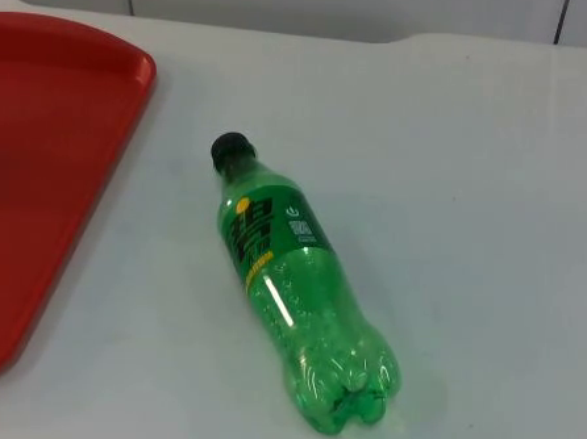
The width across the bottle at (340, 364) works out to 59 millimeters.
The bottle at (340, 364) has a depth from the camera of 438 millimeters.
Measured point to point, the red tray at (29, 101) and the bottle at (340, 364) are 388 millimeters apart.
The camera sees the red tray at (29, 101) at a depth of 664 millimeters.
